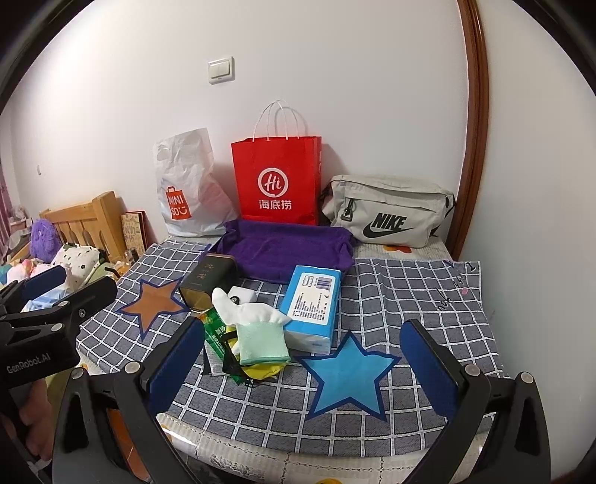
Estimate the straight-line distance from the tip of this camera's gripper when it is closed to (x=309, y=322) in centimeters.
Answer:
22.3

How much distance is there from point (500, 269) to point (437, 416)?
0.456 metres

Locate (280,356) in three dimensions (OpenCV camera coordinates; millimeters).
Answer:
(-32, 144, 298)

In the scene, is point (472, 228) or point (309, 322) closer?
point (309, 322)

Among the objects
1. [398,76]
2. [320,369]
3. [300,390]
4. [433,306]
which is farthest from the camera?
[398,76]

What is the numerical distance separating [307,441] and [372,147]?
72.6 cm

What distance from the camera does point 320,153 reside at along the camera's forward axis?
61.2 centimetres

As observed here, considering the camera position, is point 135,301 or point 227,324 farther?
point 135,301

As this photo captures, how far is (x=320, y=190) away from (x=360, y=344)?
469mm

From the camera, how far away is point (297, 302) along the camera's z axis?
37.6cm

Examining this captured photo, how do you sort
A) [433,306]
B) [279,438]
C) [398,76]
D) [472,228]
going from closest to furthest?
[279,438], [433,306], [398,76], [472,228]

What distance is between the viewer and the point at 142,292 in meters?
0.461

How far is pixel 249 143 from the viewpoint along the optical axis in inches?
21.80

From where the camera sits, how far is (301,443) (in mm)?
224

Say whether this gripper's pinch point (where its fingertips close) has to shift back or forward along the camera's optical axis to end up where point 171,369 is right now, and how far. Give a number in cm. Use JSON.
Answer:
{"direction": "back", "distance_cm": 5.9}

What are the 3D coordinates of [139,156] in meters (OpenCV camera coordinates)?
(-0.687, -0.405, 0.718)

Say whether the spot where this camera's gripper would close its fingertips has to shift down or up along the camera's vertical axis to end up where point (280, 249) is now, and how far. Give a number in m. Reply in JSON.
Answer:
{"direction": "up", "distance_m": 0.047}

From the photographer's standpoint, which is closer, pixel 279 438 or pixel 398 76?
pixel 279 438

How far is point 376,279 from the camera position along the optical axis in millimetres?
495

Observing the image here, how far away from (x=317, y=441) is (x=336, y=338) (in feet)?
0.610

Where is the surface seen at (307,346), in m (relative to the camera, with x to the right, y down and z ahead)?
(0.006, 0.150, 0.348)

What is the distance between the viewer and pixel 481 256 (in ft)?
1.834

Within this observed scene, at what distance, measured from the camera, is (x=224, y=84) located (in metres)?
0.557

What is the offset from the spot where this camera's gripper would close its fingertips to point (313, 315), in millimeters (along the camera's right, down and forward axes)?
(15, 61, 223)

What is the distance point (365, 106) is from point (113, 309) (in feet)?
2.849

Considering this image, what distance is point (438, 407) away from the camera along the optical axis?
2.43 inches

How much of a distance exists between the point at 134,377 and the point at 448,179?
0.846 meters
